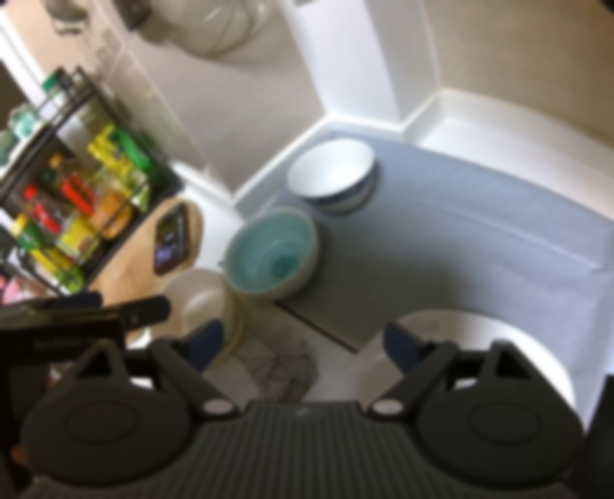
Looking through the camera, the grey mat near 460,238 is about 28.6 centimetres away.
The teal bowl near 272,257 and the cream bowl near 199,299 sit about 11.8 centimetres from each other.
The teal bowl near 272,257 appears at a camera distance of 38.1 centimetres.
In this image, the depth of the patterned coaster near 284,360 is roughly 29.4 centimetres.
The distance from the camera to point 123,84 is 34.4 centimetres.
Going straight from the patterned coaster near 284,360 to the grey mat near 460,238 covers 23.6 centimetres.
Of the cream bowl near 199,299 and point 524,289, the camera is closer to point 524,289.
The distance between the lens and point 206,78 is 31.1 centimetres.
